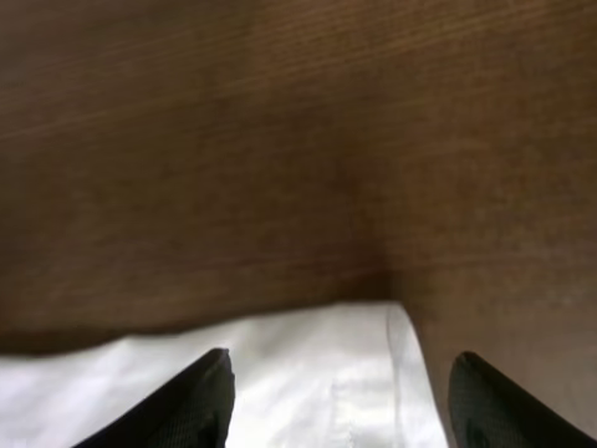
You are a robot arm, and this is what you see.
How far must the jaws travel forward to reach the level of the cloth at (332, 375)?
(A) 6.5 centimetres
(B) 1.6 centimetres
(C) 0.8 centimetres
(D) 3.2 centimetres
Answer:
D
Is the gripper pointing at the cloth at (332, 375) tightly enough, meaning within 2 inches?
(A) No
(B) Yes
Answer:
B
